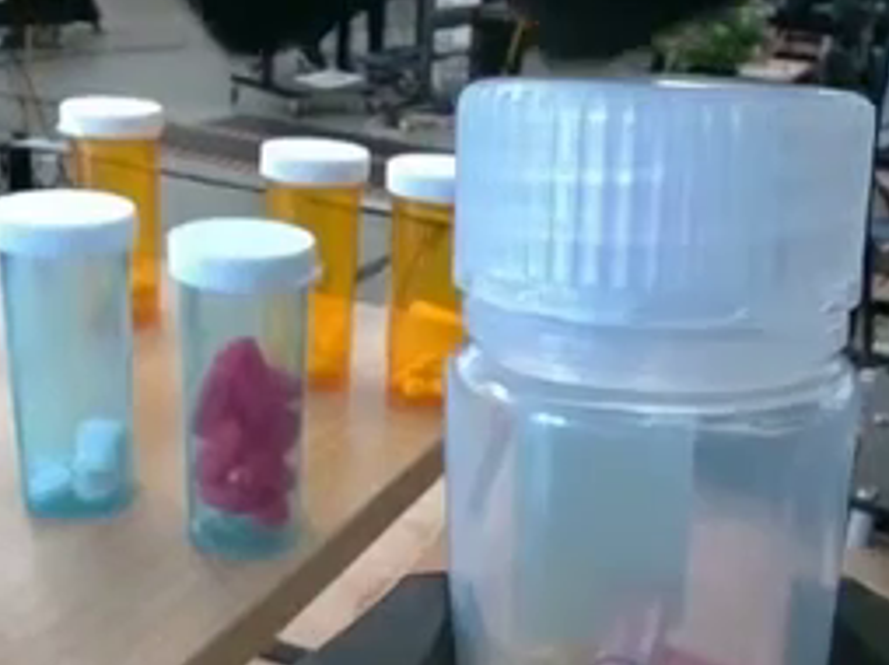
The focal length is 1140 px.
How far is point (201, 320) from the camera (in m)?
0.21
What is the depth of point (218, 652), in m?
0.20
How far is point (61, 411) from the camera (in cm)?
22.4
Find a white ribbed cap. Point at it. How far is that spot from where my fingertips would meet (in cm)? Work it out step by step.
Where the fingertips would meet: pixel (651, 634), depth ≈ 11.0 cm
White ribbed cap: pixel (666, 201), depth ≈ 8.0 cm
Forward = object depth - fingertip depth = 8.0 - 11.0 = -3.0 cm
Right of the fingertips ≈ -0.2 cm
Down from the fingertips ≈ -3.6 cm
Total distance = sqrt(forward^2 + right^2 + down^2) = sqrt((-3.0)^2 + (-0.2)^2 + (-3.6)^2) = 4.7 cm
